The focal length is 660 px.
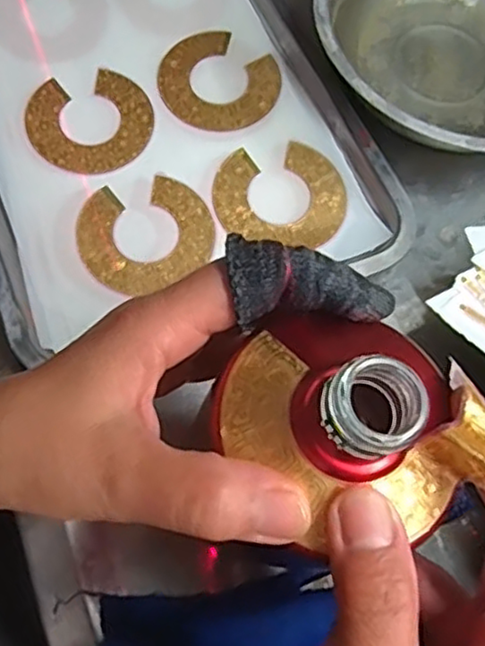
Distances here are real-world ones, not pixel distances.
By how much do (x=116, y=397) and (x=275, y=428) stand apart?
1.97 inches

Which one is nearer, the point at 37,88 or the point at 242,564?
the point at 242,564

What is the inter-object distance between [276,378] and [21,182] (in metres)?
0.268

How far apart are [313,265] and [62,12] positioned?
1.142 ft

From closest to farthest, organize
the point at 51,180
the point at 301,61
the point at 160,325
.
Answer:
1. the point at 160,325
2. the point at 51,180
3. the point at 301,61

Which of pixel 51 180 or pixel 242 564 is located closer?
pixel 242 564

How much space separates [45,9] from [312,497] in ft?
1.341

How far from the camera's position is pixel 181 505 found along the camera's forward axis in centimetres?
18.7

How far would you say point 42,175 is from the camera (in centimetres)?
40.7

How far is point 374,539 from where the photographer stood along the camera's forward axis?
189mm

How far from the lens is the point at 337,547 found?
191mm

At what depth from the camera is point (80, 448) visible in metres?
0.202

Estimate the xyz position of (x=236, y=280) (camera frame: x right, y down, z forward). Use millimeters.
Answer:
(-2, -14, 208)

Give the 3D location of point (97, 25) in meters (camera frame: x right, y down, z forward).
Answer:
(-0.105, -0.216, 0.455)

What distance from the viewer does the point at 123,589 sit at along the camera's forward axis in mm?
342

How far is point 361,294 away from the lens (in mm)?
217

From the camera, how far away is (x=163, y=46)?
1.496ft

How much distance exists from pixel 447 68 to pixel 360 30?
0.068 metres

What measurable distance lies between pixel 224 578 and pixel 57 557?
0.086 meters

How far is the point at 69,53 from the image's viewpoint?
0.443 m

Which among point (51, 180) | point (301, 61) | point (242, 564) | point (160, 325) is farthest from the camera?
point (301, 61)

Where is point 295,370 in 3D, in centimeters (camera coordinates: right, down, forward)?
(1.6, 1.4, 20.7)
